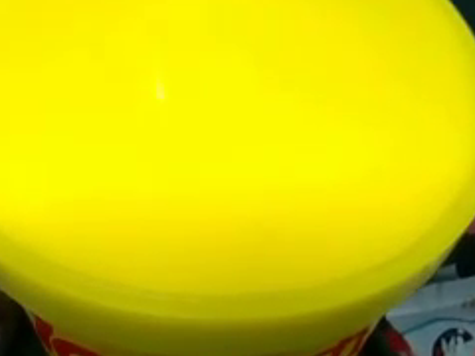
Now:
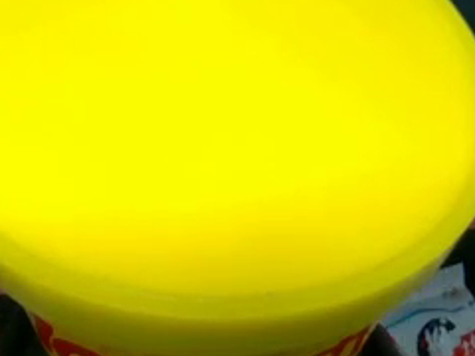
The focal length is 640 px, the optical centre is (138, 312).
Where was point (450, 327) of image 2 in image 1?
[467, 338]
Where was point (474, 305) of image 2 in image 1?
out of view
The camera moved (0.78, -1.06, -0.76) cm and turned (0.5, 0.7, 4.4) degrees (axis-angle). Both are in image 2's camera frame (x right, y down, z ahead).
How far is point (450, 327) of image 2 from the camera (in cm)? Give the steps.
Same point in image 1: (467, 338)
Lens distortion: small
Corrected for the turn = (467, 338) rotated by (-0.5, -0.7, -4.4) degrees = (458, 319)
Parallax in x = 458 - 450 = 8 px, too small to triangulate
Depth by eye ≈ 78.5 cm
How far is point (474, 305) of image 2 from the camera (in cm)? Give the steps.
Same point in image 1: out of view, so can't triangulate
Depth by eye ≈ 80.4 cm
